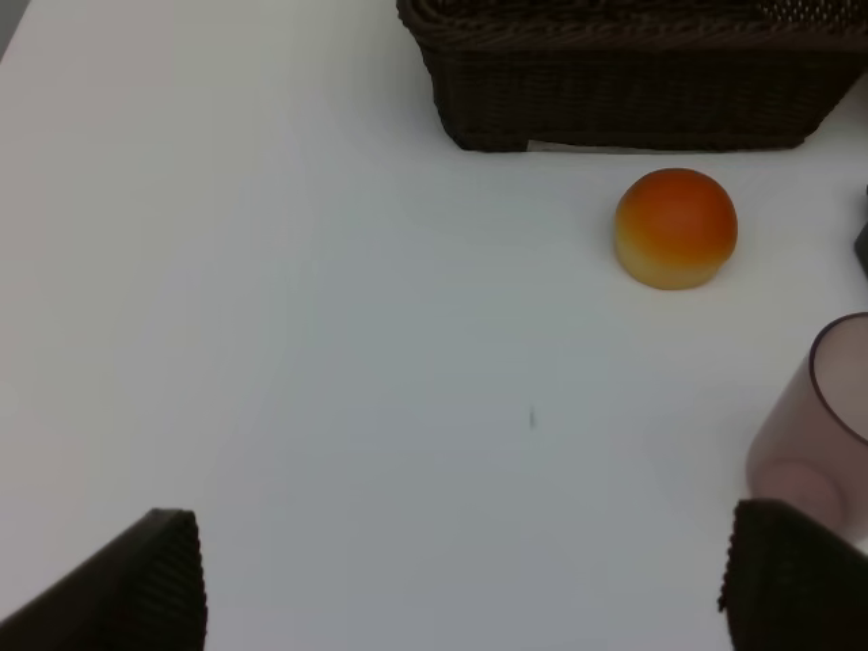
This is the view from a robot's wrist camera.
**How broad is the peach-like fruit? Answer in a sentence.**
That'd be about 0.065 m.

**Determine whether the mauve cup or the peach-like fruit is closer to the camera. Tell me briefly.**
The mauve cup, I think.

